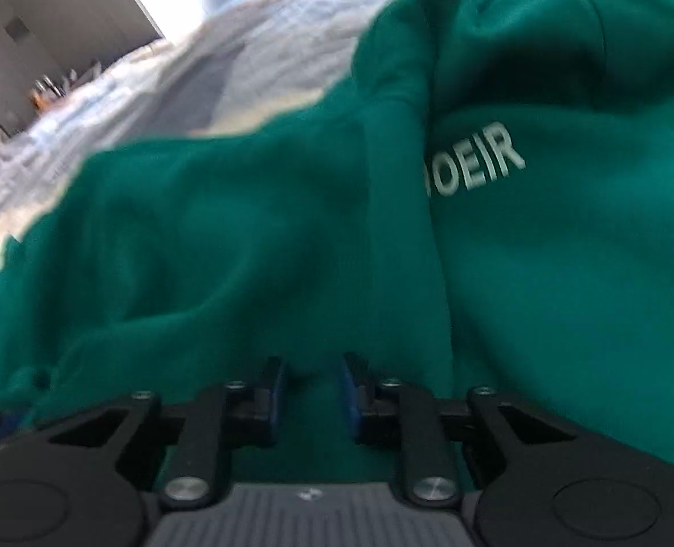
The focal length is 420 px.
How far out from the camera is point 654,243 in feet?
0.37

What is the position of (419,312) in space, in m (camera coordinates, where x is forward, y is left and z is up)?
(0.128, -0.025, -0.012)

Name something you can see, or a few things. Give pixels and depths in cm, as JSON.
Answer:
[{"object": "sweatshirt", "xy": [561, 255], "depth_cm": 13.9}]

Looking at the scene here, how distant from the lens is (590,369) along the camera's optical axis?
10.8 cm

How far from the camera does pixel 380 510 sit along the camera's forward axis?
0.05 m

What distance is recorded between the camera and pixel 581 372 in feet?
0.36

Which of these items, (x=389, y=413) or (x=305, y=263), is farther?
(x=305, y=263)

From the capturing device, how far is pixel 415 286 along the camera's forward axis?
5.15 inches

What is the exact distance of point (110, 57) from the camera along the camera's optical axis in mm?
1159

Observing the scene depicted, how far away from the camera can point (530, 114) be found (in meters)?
0.17

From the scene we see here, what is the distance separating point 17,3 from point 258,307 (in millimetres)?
1607

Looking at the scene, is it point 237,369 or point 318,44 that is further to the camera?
point 318,44

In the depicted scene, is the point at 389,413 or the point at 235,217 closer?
the point at 389,413

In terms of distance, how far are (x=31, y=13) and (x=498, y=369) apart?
1658 millimetres

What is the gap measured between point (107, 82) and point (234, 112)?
0.51 m

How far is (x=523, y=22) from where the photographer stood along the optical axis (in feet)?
0.49

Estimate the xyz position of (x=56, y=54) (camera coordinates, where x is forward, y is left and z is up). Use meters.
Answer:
(1.113, 0.990, 0.787)

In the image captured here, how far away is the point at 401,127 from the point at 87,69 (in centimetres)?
151.9
